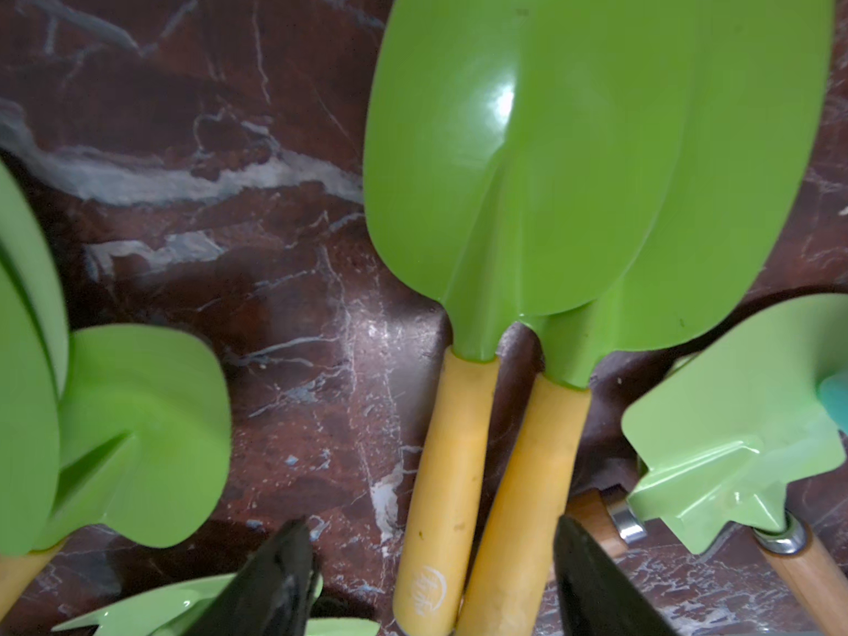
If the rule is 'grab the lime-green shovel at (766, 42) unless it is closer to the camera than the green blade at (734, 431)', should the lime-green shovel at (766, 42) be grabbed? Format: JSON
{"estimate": "no"}
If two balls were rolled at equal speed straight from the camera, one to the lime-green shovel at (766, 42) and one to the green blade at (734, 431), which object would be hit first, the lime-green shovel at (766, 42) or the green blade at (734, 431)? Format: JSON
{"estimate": "the lime-green shovel"}
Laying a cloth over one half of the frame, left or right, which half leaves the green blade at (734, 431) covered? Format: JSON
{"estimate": "right"}
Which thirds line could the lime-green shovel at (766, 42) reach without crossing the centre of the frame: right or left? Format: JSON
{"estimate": "right"}
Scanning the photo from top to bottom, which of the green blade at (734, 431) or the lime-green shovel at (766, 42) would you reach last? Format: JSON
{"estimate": "the green blade"}
